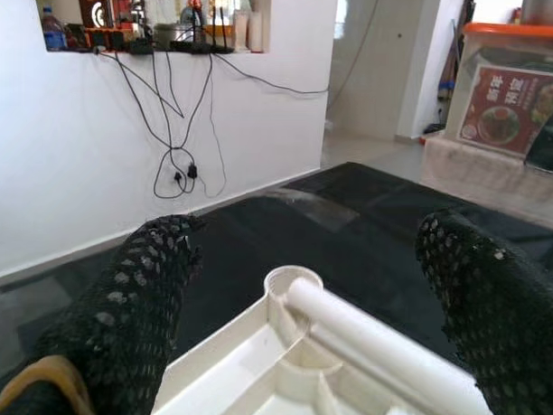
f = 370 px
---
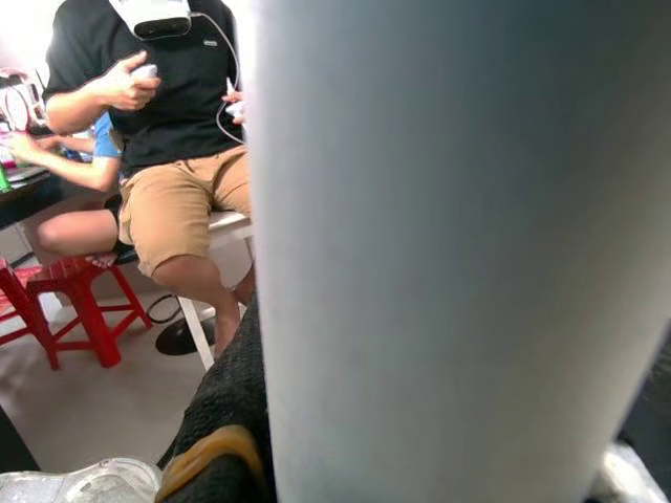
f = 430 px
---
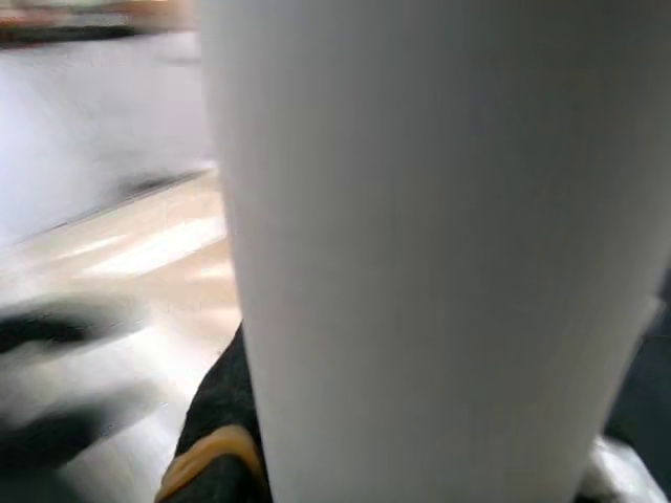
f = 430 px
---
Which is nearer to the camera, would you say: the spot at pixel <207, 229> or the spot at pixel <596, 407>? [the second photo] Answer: spot at pixel <596, 407>
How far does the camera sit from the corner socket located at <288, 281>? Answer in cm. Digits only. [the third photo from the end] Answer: 33.7
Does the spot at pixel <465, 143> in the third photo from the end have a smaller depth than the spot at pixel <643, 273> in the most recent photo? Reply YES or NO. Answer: NO
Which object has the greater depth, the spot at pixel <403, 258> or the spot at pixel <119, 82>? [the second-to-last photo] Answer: spot at pixel <119, 82>
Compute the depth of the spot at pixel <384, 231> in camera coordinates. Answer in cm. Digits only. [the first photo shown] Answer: 49.1
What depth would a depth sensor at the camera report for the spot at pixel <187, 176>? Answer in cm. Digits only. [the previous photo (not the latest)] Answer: 101.0
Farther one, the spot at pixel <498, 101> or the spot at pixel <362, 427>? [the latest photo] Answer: spot at pixel <362, 427>
